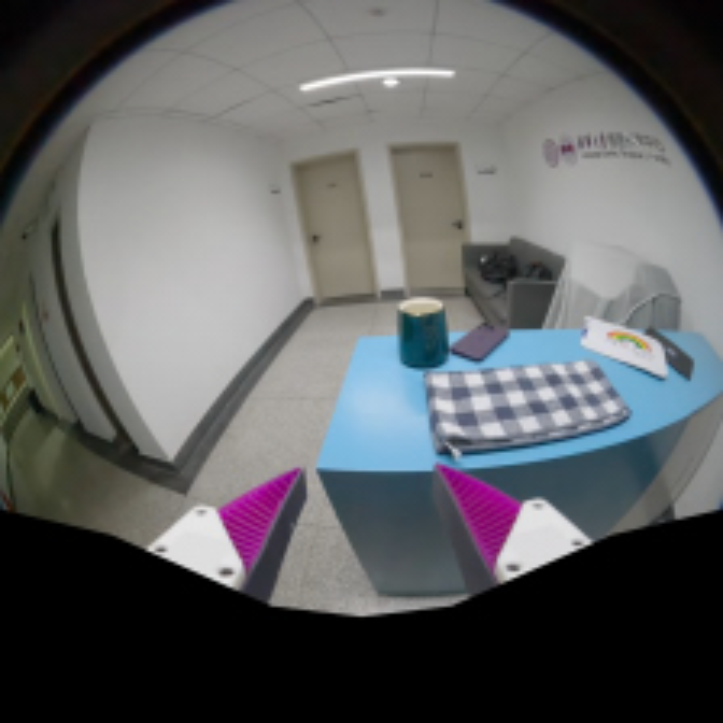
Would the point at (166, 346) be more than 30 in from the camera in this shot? yep
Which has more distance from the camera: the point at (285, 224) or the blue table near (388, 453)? the point at (285, 224)
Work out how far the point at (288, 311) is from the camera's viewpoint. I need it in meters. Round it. 3.54 m
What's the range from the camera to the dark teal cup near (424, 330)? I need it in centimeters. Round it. 52 cm
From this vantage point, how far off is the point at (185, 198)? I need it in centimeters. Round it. 157 cm
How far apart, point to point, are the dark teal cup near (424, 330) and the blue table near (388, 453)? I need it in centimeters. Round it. 25 cm
